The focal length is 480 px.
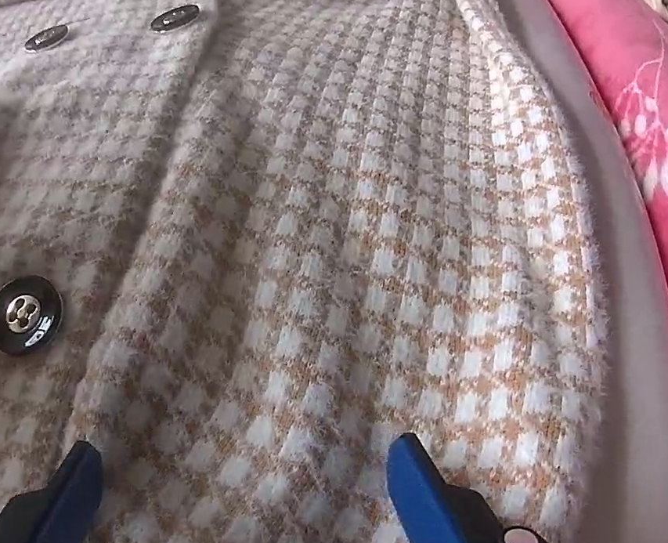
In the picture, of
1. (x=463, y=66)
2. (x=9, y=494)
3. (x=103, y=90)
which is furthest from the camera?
(x=463, y=66)

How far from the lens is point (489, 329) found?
5.51 inches

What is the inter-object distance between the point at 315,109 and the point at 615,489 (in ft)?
0.58

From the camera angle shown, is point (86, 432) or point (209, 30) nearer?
point (86, 432)

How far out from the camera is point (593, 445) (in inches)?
4.56

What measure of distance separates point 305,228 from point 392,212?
0.101 feet

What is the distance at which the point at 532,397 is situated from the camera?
0.12 metres

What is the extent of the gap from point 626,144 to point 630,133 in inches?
0.60

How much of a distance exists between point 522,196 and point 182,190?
124mm

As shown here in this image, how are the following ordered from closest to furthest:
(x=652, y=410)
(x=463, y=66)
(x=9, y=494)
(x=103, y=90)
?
(x=9, y=494)
(x=652, y=410)
(x=103, y=90)
(x=463, y=66)

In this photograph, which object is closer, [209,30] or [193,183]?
[193,183]

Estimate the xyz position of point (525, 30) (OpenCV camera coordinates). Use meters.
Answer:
(0.138, -0.165, 0.285)

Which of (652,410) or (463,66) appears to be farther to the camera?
(463,66)

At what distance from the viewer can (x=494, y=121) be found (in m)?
0.20

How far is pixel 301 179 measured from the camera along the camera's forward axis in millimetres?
171

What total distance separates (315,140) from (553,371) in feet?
0.39

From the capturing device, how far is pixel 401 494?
104 mm

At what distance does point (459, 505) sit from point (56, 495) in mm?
80

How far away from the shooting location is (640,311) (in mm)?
166

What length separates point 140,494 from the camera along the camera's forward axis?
0.348 feet

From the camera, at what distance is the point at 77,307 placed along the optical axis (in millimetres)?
127

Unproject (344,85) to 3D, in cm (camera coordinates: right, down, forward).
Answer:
(0.8, -8.4, 20.8)

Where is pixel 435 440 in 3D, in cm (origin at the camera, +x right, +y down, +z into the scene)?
(2.9, 4.5, 12.6)
